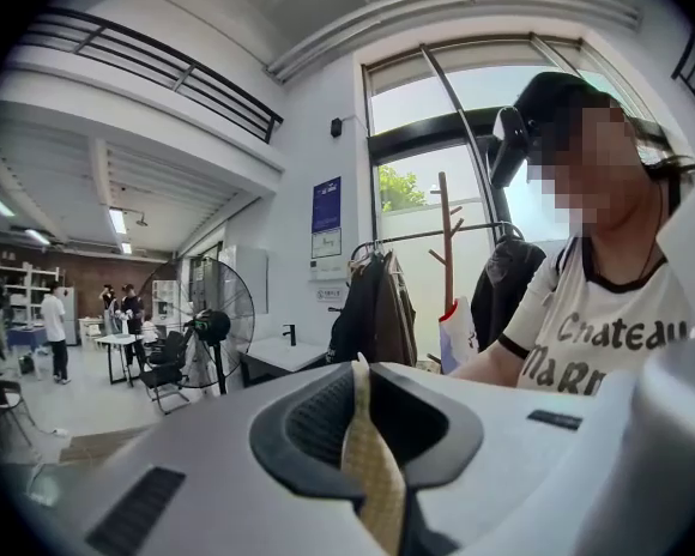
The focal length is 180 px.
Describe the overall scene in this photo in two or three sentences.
A fisheye view shows a bright, white-walled workspace with tall windows, hanging clothes, a sink and a large black fan. A person in a white T-shirt with dark lettering and dark headgear is close by on the right, while a few people stand near tables in the background on the left. In the foreground is a pale device with a dark opening and a yellowish, patterned piece sticking out of it.
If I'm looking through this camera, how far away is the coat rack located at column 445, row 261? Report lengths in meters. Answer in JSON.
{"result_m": 0.65}
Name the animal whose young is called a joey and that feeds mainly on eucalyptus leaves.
The koala
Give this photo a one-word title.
Workspace
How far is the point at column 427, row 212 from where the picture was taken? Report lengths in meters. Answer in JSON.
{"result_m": 1.37}
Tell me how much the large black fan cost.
I can't tell the fan's price from a photo.
